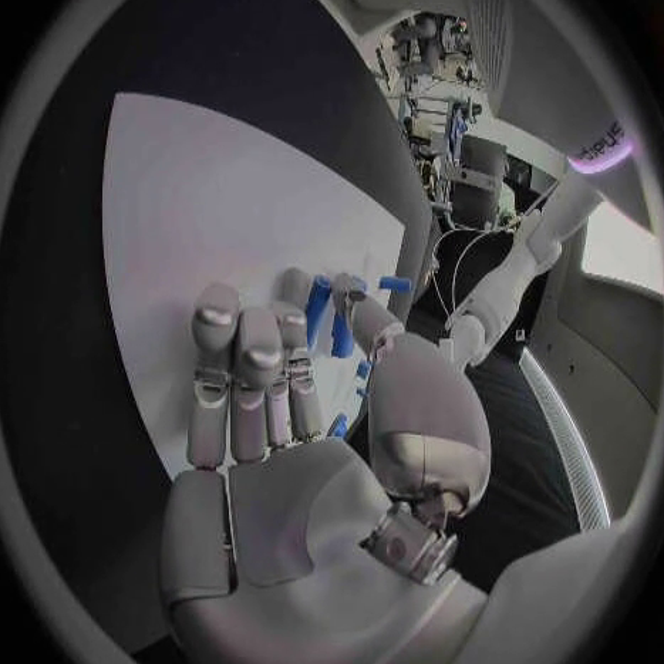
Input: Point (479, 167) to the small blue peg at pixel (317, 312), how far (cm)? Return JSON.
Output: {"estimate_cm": 140.2}
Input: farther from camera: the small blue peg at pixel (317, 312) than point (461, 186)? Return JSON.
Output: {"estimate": false}
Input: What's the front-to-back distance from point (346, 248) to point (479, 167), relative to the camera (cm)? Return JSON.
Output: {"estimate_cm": 62.6}
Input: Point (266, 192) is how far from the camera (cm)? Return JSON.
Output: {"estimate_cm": 9.9}
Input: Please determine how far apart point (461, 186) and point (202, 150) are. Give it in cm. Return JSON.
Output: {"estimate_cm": 143.6}
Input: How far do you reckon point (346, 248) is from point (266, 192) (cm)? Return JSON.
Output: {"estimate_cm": 10.2}
